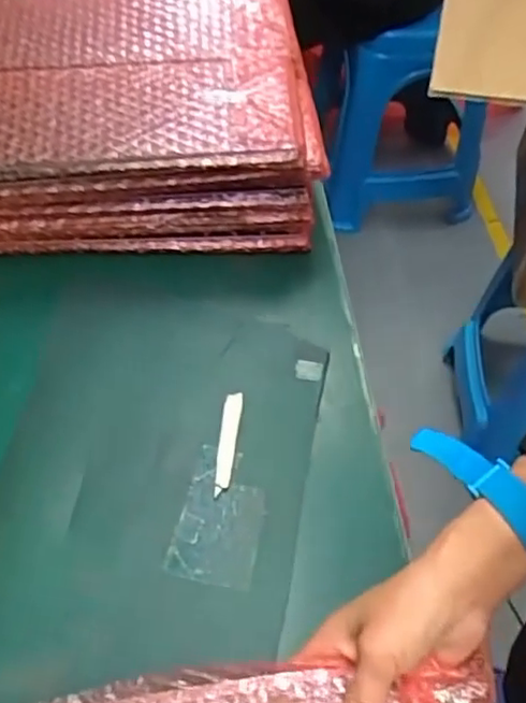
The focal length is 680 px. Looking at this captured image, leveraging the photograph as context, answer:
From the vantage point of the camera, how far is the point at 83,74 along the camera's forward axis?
1.824 feet

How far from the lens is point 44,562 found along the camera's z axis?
0.43 meters

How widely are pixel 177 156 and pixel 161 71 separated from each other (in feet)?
0.30

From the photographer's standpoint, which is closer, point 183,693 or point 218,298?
point 183,693

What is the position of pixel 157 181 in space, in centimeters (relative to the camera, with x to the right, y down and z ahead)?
(-8.2, -13.1, 53.2)

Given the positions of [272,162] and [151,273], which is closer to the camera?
[272,162]

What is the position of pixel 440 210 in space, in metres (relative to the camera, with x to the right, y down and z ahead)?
(0.452, -0.359, 1.743)

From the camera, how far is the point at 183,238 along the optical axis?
0.58 meters

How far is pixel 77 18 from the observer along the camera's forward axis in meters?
0.58

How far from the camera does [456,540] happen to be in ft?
1.09

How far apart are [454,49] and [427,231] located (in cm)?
75.1

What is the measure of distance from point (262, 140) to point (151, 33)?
0.15m

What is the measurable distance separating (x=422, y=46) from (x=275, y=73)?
1.01m

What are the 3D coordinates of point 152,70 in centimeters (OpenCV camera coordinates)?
(-8.9, -22.6, 55.7)

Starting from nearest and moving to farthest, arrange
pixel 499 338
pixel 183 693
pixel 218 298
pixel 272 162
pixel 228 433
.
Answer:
pixel 183 693 → pixel 228 433 → pixel 272 162 → pixel 218 298 → pixel 499 338

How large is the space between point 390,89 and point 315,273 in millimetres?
1050

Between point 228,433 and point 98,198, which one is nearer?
point 228,433

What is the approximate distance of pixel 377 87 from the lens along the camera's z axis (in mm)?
1474

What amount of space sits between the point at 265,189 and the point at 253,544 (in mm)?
278

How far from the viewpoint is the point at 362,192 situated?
162.9cm

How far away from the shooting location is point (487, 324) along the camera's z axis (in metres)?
1.49

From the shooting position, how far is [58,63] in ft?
1.85

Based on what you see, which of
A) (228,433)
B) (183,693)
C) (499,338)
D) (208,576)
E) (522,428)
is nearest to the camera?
(183,693)
